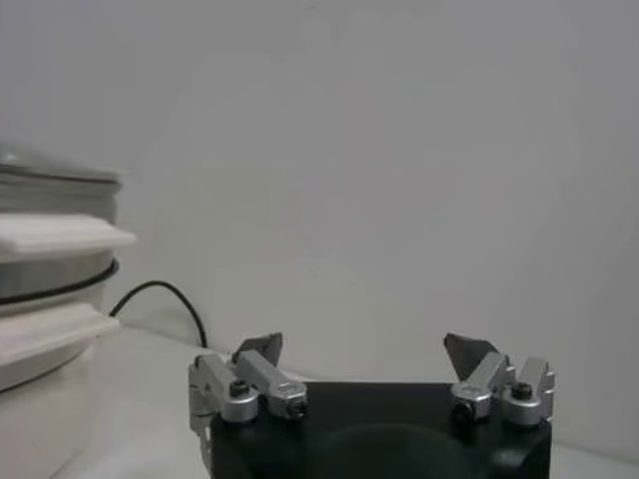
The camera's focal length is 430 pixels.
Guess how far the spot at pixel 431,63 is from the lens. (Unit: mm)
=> 477 millimeters
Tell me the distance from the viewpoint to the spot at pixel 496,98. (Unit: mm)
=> 453 millimeters
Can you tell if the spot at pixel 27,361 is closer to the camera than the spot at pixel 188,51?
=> yes
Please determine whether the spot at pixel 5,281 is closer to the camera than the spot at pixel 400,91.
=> yes
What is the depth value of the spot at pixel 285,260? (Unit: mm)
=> 557 millimeters
